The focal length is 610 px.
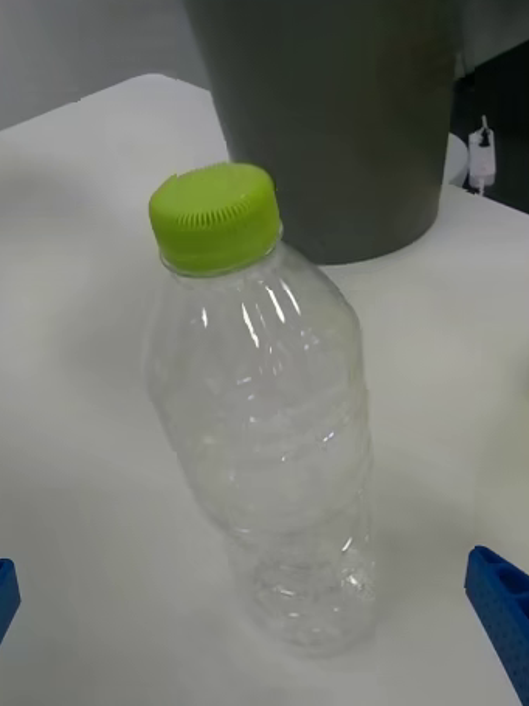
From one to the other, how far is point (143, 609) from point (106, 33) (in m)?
1.761

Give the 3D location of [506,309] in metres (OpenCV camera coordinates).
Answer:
(0.158, -0.028, 0.405)

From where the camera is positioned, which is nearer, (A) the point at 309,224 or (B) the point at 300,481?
(B) the point at 300,481

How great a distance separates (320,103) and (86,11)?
5.064 feet

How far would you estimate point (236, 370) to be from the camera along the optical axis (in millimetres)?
156

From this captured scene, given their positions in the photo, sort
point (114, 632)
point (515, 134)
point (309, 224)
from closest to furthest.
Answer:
point (114, 632), point (309, 224), point (515, 134)

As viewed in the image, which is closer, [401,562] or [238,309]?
[238,309]

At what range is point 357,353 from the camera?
0.580 feet

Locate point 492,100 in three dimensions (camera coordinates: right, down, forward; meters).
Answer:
(0.865, -0.958, 2.397)

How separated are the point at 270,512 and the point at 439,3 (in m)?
0.324

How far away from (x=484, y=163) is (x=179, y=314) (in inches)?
80.18

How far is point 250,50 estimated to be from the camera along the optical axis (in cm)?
37.5

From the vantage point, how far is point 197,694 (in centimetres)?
25.2

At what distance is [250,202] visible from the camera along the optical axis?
0.473 ft

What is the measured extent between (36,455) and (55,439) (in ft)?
0.050

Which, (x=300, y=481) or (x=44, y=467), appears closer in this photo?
(x=300, y=481)

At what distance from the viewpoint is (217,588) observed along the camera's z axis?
0.290m

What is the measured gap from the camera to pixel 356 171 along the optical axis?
42.0 centimetres

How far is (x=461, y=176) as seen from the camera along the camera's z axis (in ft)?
6.420

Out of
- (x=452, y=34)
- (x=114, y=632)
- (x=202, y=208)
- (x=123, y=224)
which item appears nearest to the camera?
(x=202, y=208)

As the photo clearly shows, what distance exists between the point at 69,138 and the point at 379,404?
62.4 centimetres

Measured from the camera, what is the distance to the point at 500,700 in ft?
0.766

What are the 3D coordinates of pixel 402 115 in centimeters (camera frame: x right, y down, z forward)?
(8.8, -15.1, 40.1)
